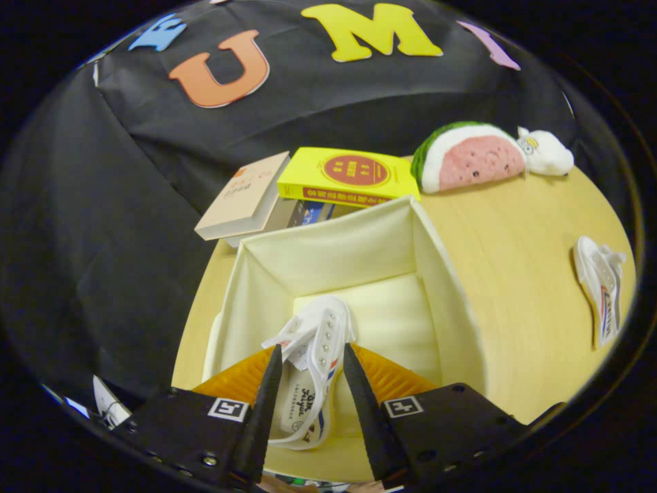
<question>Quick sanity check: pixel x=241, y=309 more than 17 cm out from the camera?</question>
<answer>yes</answer>
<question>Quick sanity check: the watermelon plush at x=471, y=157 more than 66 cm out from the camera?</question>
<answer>no</answer>
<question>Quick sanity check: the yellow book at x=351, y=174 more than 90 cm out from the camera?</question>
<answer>no</answer>
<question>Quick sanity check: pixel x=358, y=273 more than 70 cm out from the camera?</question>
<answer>no</answer>
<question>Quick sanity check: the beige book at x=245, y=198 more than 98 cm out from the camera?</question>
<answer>no</answer>
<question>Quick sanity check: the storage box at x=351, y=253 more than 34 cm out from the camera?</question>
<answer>no</answer>
